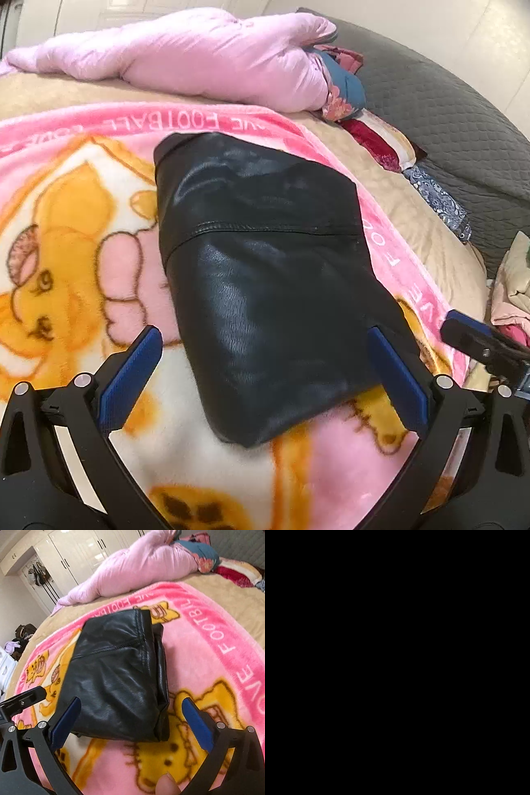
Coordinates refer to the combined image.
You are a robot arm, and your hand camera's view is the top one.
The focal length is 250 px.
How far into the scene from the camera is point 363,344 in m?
0.181

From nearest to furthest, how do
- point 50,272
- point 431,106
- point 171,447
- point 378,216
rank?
1. point 171,447
2. point 50,272
3. point 378,216
4. point 431,106

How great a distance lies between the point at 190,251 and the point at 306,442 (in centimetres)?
19.9

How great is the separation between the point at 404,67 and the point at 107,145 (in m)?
1.432

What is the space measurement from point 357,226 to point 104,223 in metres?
0.294

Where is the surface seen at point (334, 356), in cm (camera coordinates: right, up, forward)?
(5.0, -6.6, 16.6)

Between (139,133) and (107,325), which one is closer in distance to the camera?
(107,325)

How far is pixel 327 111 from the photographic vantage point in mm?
840

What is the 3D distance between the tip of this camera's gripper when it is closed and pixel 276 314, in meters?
0.038

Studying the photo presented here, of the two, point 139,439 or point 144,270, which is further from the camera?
point 144,270

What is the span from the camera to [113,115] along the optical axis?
361 millimetres

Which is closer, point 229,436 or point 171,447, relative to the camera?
point 229,436

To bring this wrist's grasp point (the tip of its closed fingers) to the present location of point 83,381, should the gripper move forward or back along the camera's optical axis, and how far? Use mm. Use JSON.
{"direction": "back", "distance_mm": 70}

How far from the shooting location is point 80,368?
0.524ft

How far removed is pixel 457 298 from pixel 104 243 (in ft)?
2.283

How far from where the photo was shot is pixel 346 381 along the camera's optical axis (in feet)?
0.531

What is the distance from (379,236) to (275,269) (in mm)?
342

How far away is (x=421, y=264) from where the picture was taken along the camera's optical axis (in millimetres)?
462

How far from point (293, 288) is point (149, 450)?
179 mm

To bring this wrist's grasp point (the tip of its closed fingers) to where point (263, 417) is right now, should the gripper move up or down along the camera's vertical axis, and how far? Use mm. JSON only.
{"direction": "down", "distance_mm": 58}

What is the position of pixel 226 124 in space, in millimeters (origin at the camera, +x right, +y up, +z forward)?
(-83, 299, 471)

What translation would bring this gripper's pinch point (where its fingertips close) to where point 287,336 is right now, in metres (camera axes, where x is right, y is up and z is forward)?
(0.017, -0.016, 0.030)

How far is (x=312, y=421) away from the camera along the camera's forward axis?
0.205 metres

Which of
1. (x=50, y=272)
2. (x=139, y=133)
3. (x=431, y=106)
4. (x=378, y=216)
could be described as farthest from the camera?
(x=431, y=106)

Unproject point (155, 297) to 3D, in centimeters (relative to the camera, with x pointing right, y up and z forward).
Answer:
(-10.8, -3.3, 23.0)

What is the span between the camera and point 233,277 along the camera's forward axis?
0.568 feet

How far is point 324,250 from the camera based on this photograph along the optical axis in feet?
0.738
